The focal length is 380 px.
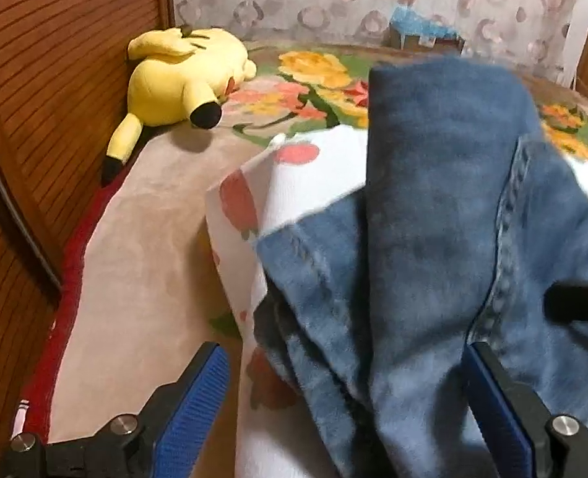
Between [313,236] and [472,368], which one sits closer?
[472,368]

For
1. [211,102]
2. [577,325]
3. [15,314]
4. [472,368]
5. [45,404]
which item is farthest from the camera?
[211,102]

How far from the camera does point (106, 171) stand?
0.668 m

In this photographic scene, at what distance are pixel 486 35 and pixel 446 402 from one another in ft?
6.704

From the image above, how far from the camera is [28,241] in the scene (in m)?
0.475

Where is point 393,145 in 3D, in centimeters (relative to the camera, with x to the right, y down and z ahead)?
(3.2, -3.1, 12.2)

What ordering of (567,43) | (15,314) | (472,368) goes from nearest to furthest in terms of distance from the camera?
(472,368) < (15,314) < (567,43)

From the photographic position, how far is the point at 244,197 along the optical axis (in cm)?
35.1

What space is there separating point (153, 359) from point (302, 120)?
0.558 metres

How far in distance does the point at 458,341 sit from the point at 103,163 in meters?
0.731

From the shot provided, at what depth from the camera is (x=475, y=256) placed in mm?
105

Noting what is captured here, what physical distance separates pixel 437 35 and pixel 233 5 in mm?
983

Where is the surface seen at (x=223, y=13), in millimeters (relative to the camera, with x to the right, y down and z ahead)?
(-382, -1109, 1663)

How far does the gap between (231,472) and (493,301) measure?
0.312m

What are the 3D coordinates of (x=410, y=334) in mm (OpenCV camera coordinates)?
(33, 28, 105)

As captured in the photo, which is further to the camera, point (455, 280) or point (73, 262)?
point (73, 262)

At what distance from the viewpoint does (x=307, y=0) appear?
1596 mm

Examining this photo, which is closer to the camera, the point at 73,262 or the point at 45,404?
the point at 45,404

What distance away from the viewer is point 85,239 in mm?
491

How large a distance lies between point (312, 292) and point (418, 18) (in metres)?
1.897

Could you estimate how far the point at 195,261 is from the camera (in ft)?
1.534

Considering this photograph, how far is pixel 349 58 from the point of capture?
3.516ft

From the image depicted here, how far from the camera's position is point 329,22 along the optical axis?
1667 millimetres
